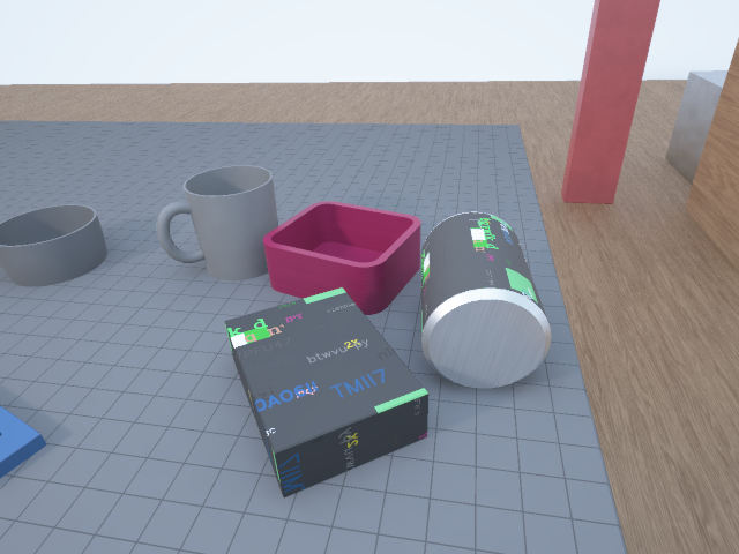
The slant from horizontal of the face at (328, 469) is 90°.
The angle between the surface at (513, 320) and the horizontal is 90°.
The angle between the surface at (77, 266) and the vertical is 6°.
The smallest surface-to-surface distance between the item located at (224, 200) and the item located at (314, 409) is 101 mm.
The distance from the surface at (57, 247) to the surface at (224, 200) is 161 mm.
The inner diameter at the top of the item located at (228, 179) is 70 mm.
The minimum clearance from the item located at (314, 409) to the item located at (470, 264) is 17 mm.
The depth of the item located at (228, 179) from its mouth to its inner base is 75 mm.
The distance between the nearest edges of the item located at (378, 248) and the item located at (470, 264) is 18 mm.
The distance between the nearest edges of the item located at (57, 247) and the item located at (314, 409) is 206 mm.
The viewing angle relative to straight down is 59°.
